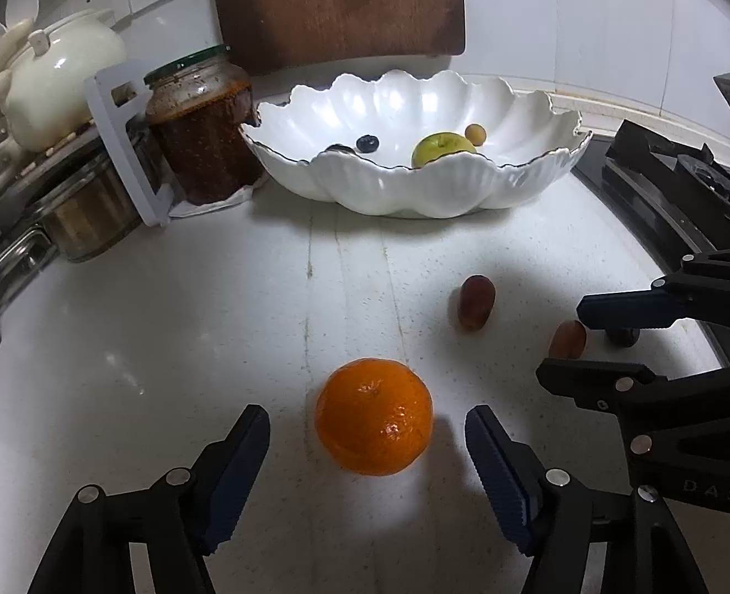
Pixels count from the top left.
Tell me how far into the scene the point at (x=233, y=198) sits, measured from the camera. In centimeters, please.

28.6

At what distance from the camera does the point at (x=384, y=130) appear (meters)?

0.342

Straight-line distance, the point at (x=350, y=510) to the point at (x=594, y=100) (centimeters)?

58.8

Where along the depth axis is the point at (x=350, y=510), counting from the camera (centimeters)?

11.5

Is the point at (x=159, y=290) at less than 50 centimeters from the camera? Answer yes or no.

Yes.

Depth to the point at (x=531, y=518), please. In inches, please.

2.2

